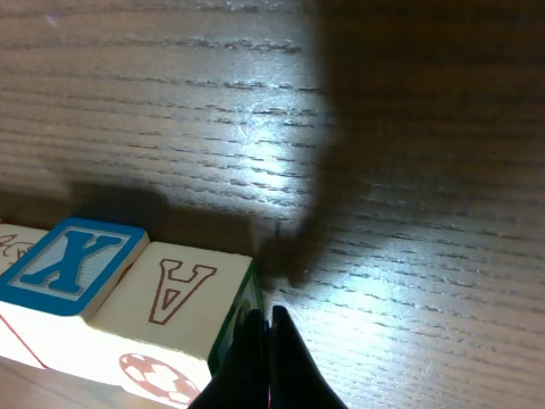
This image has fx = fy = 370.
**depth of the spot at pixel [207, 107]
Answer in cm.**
Roughly 7.1 cm from the viewpoint.

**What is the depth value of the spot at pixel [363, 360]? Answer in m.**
I'd estimate 0.107 m.

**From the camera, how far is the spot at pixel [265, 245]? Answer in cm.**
Estimated at 9.0 cm.

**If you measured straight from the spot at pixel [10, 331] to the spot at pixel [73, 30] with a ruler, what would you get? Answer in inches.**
I get 3.1 in.

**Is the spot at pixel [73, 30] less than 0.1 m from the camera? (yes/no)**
Yes.

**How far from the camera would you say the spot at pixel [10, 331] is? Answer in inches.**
The camera is 3.8 in from the spot at pixel [10, 331].

